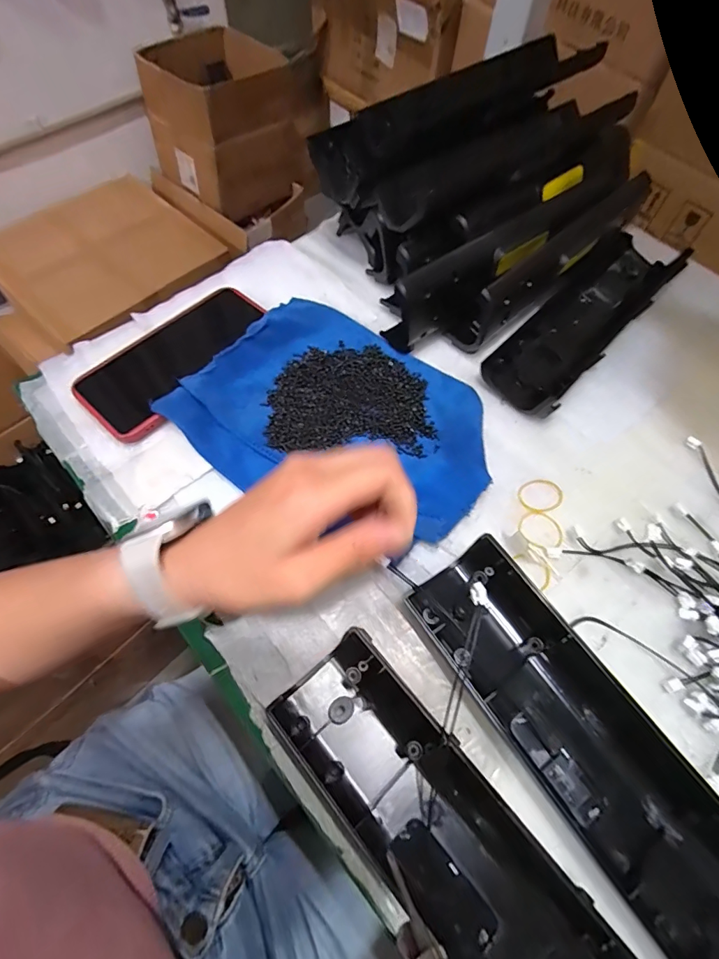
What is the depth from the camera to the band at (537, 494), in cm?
33.6
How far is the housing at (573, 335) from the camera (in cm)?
40.8
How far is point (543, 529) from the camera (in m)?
0.323
